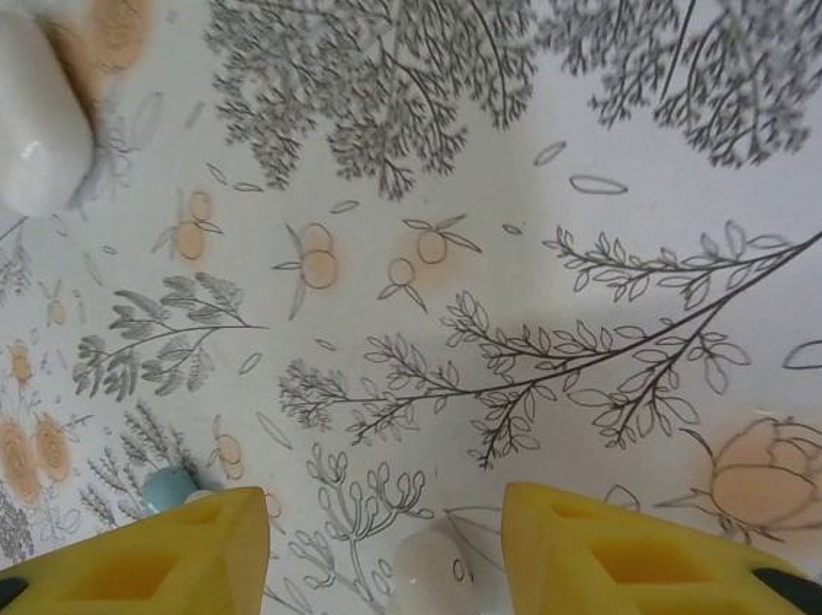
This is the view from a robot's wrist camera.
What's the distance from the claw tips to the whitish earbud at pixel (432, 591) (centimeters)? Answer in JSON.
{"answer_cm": 3.3}
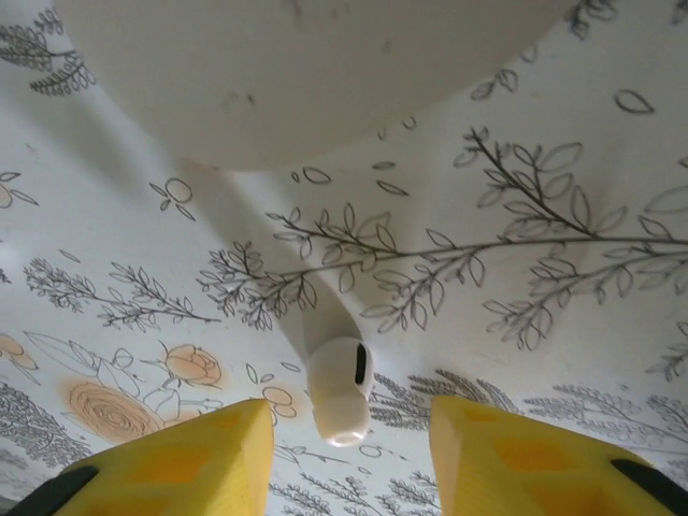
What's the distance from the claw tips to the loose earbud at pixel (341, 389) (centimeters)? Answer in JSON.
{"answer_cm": 0.7}
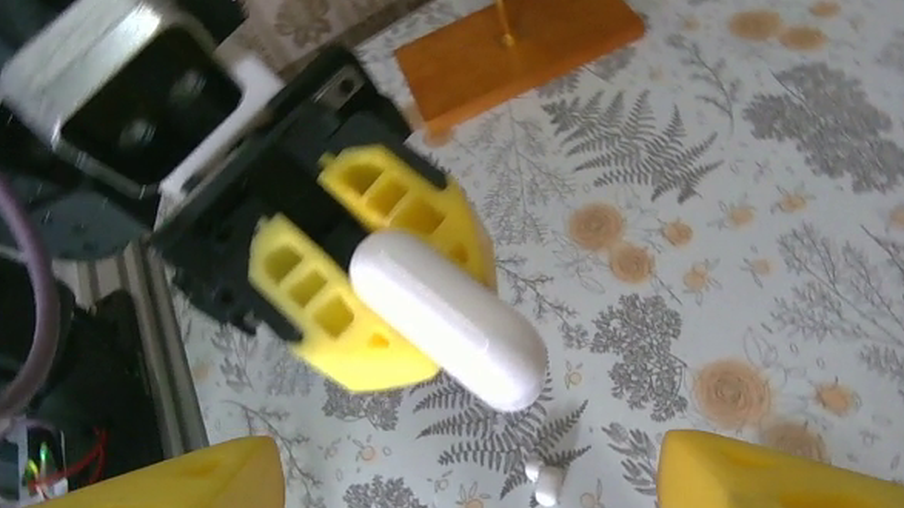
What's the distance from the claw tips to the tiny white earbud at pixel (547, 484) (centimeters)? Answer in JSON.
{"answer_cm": 27.3}
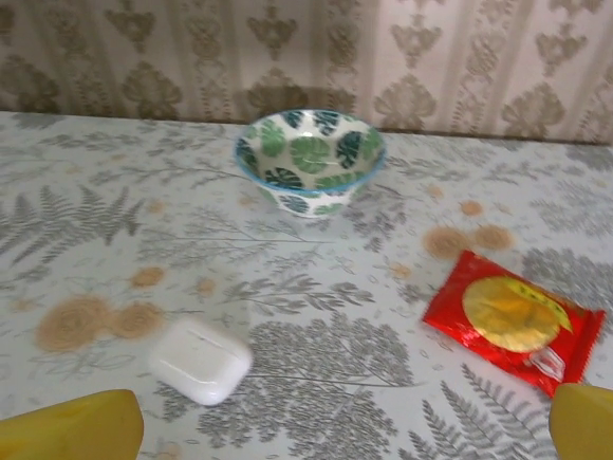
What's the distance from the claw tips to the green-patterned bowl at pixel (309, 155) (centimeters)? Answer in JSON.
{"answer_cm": 32.1}
